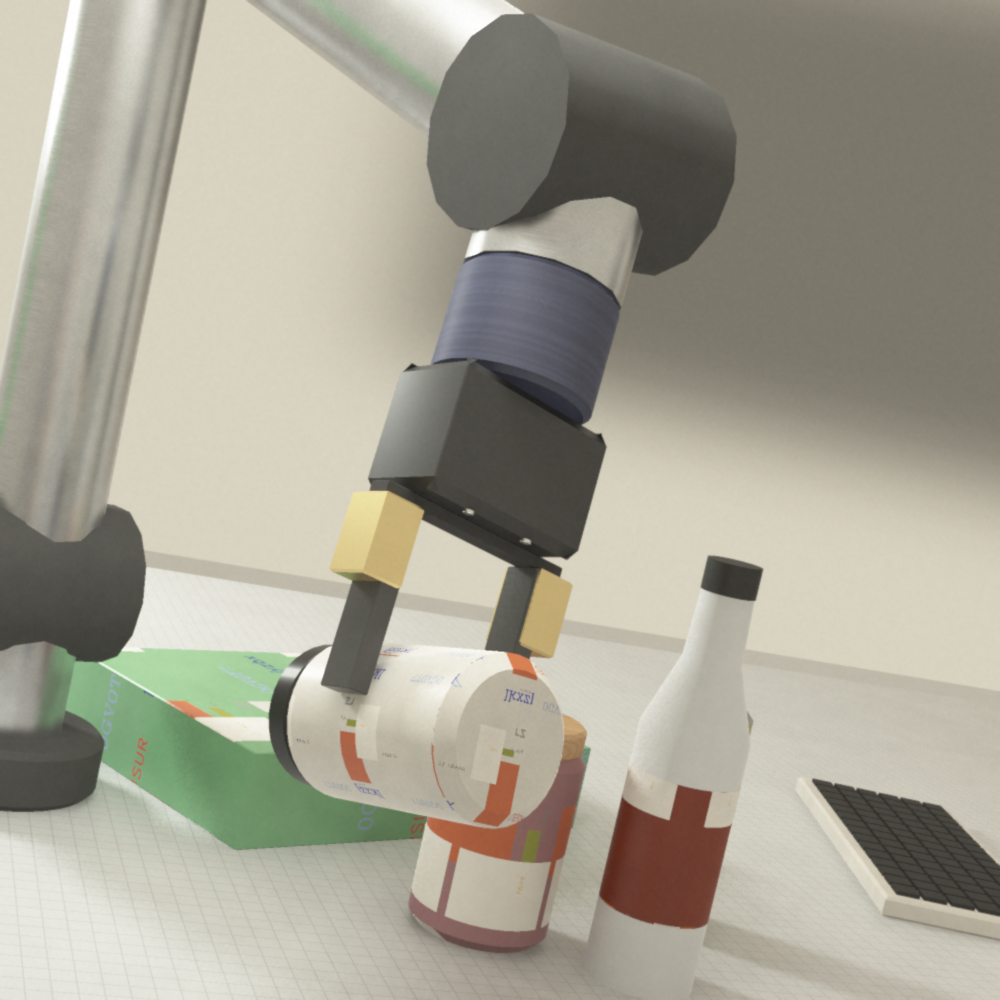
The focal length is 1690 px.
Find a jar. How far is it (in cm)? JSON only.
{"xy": [424, 733], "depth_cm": 63.6}
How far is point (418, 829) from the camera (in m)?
1.065
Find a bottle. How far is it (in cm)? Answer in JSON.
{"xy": [678, 802], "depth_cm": 87.3}
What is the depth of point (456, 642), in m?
1.749
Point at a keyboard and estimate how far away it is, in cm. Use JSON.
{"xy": [910, 857], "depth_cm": 122.6}
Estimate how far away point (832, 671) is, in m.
6.063
